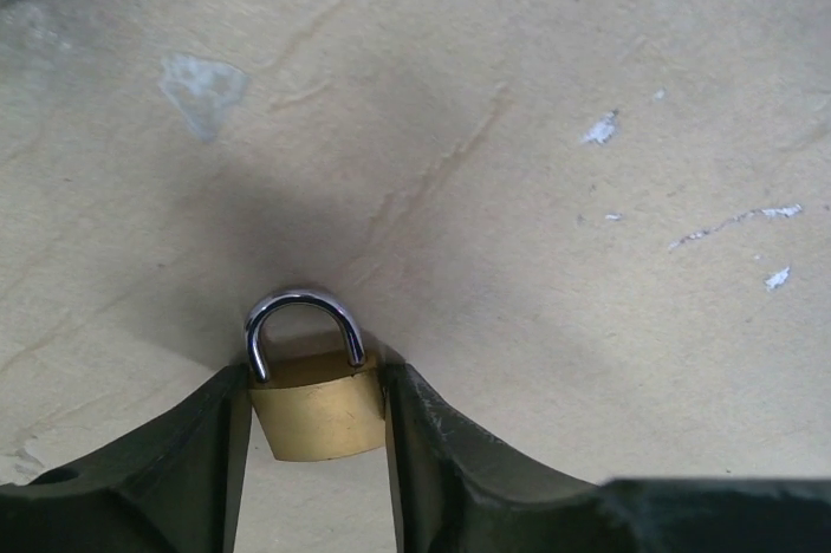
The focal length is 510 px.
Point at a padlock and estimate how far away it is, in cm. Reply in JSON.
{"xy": [313, 392], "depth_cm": 13.4}
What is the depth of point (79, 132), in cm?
10.8
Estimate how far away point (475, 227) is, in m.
0.123
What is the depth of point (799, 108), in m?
0.108
